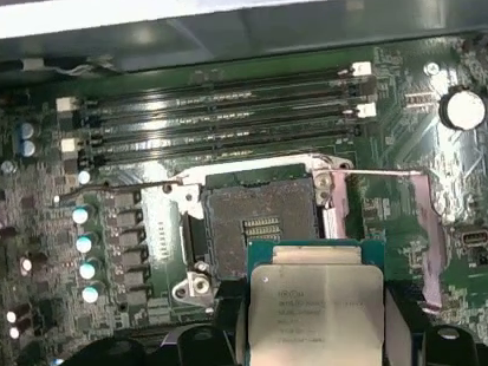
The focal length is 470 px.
If a scanner swept across the photo starting from its left edge, which would it reach first, the socket or the round coin battery seen at [462, 109]?

The socket

Numbering the items starting from the image's left edge, which gets number 1, the round coin battery seen at [462, 109] or the socket?

The socket

